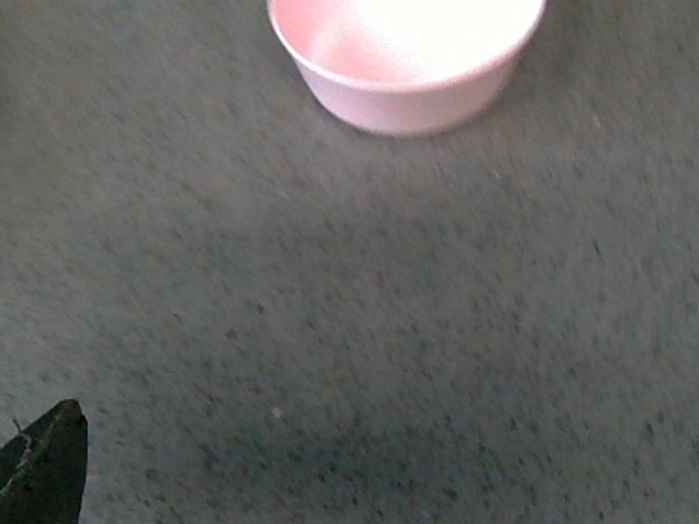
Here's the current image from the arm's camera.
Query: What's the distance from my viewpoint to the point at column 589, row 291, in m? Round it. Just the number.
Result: 0.29
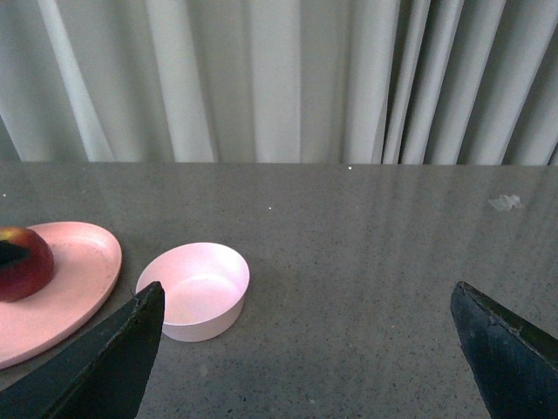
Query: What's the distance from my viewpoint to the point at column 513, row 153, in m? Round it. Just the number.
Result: 0.70
